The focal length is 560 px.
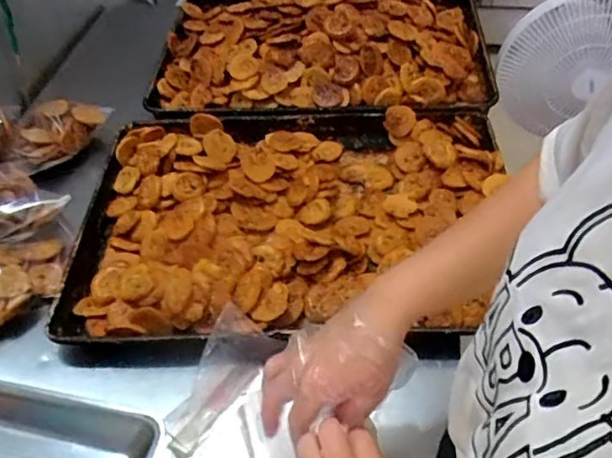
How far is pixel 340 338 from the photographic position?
18.46 inches

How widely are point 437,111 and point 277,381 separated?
1.894 ft

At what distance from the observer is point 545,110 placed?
1.074 meters

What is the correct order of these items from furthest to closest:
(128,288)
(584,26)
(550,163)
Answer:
(584,26) → (128,288) → (550,163)

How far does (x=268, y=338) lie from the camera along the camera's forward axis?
670mm

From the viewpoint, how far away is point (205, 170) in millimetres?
838

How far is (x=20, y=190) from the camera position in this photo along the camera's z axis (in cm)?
82.5

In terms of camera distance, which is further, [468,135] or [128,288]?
[468,135]

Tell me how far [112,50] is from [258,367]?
97.7cm

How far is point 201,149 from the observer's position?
2.974 ft

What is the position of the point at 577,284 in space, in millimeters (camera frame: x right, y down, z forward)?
(126, 26, 256)

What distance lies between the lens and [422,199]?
2.674 ft

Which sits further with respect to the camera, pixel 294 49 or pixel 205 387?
pixel 294 49

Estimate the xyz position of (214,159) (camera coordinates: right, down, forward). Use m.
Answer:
(-0.142, -0.108, 0.874)

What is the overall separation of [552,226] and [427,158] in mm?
576

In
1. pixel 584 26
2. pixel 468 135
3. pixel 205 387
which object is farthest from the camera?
pixel 584 26

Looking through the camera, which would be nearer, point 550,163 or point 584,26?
point 550,163

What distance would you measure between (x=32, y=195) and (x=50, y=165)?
0.091 m

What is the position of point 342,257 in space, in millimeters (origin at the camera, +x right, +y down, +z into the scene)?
(49, 39, 754)

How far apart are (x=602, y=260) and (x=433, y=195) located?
567 mm

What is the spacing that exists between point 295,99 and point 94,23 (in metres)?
0.603

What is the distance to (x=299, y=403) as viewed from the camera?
46.4cm

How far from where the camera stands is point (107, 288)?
743mm
